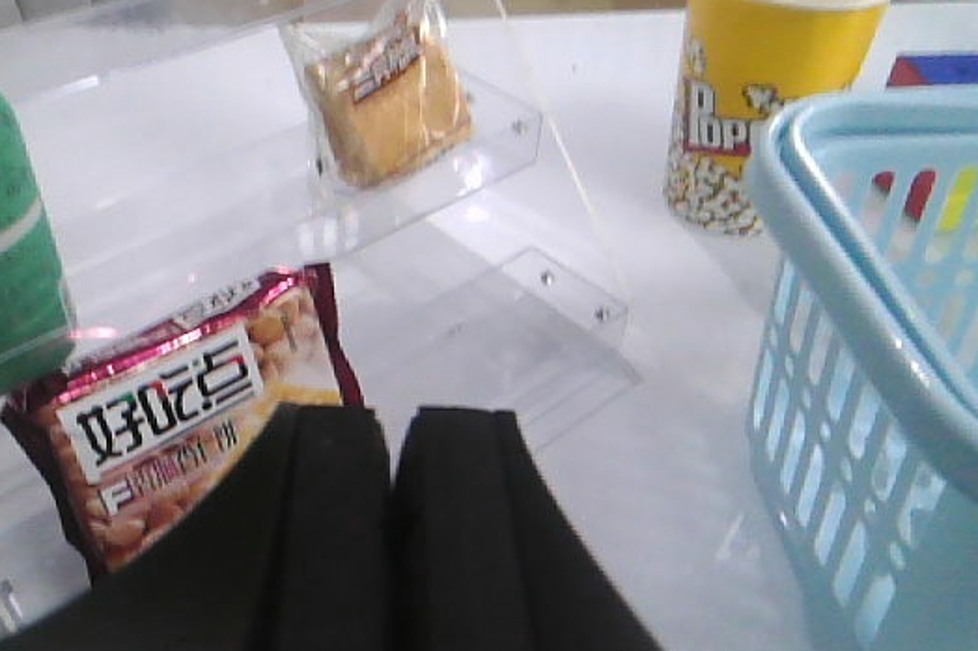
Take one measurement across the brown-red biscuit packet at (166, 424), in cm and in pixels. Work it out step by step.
Actual size ~ 13.1 cm
Edges: (51, 488), (336, 332)
Size in pixels = sqrt((336 - 51)**2 + (488 - 332)**2) = 325 px
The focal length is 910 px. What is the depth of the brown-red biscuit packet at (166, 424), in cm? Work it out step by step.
Depth = focal length * actual size / size in pixels = 910 * 13.1 / 325 = 36.7 cm
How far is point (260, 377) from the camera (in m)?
0.384
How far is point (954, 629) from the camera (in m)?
0.316
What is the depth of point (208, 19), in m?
0.418
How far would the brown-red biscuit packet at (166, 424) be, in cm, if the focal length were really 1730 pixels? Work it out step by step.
Depth = focal length * actual size / size in pixels = 1730 * 13.1 / 325 = 69.7 cm
